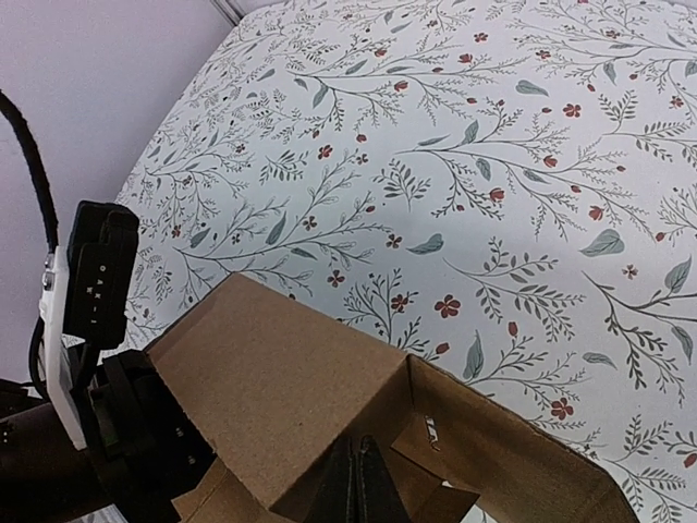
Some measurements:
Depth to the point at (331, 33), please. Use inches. 17.7 in
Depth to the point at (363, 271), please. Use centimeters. 28.9 cm
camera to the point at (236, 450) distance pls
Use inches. 3.8 in
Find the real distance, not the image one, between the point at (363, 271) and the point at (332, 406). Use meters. 0.191 m
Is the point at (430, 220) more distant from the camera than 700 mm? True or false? False
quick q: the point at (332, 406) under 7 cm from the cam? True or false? False
